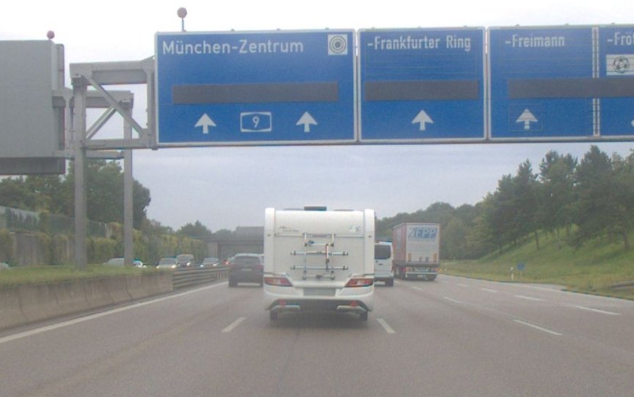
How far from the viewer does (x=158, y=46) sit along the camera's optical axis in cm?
4161

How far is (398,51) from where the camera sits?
4113 centimetres

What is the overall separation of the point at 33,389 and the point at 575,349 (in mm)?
9926

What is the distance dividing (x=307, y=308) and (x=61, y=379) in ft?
34.2

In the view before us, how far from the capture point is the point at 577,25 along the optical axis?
40.9m

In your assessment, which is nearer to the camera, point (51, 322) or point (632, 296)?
point (51, 322)

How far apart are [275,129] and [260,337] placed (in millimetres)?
19063

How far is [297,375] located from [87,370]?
2.90 m

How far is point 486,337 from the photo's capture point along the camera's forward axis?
76.1ft

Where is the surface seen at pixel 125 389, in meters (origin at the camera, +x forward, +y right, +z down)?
(13.83, -2.22, 2.12)

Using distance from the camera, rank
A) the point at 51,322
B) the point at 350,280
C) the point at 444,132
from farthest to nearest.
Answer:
the point at 444,132 > the point at 51,322 > the point at 350,280

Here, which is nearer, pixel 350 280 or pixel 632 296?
pixel 350 280

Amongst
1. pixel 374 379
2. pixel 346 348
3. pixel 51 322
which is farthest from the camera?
pixel 51 322

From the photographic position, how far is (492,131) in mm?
40908

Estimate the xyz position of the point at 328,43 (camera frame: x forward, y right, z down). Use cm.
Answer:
(4129, 40, -507)

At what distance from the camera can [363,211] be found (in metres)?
25.2

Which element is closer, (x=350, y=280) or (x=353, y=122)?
(x=350, y=280)

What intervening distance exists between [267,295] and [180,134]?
1745 cm

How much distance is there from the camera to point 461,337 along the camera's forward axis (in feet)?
76.0

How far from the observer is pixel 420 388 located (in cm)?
1405

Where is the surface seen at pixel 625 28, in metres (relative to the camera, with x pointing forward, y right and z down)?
(40.77, 10.58, -5.55)

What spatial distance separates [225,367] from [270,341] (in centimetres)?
525

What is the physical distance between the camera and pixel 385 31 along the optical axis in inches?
1624
